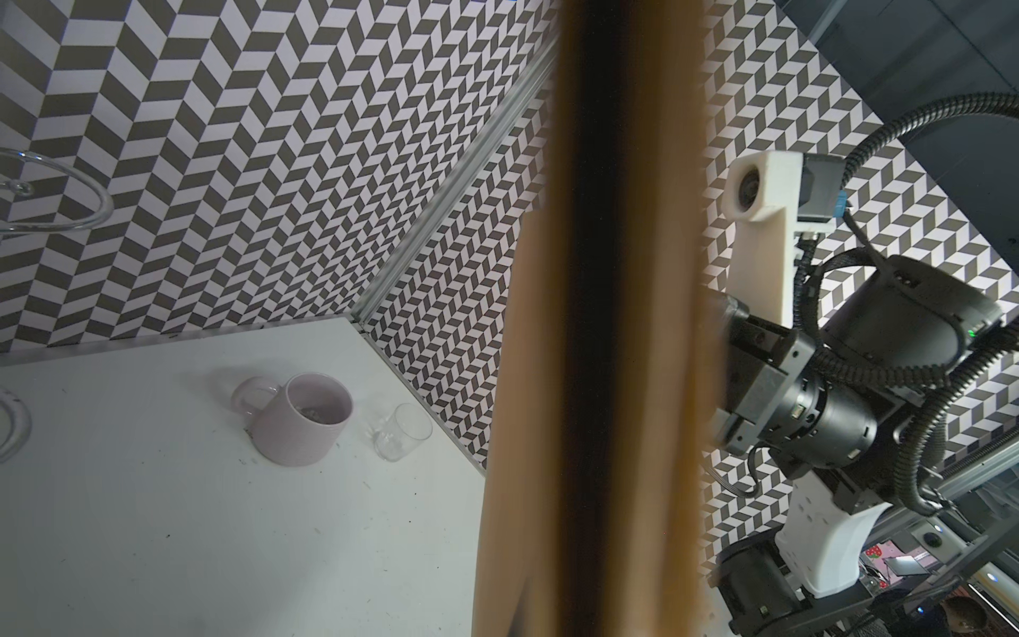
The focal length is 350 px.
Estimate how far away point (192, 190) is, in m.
0.394
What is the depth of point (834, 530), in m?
0.273
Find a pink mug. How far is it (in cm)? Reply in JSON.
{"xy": [295, 428], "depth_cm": 46.9}
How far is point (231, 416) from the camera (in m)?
0.487
